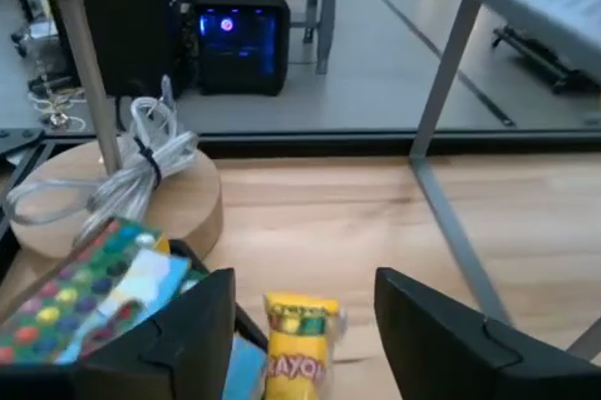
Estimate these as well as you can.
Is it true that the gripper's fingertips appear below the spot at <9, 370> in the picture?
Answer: no
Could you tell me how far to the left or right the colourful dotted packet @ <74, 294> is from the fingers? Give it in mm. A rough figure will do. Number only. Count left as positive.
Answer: +73
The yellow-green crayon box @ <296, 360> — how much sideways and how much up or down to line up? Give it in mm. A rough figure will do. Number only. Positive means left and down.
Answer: (+2, +34)
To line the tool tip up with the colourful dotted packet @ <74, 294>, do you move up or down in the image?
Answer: down
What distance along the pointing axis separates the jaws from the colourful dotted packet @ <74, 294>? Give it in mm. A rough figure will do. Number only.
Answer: 18
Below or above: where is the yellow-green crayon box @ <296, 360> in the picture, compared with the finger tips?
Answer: below
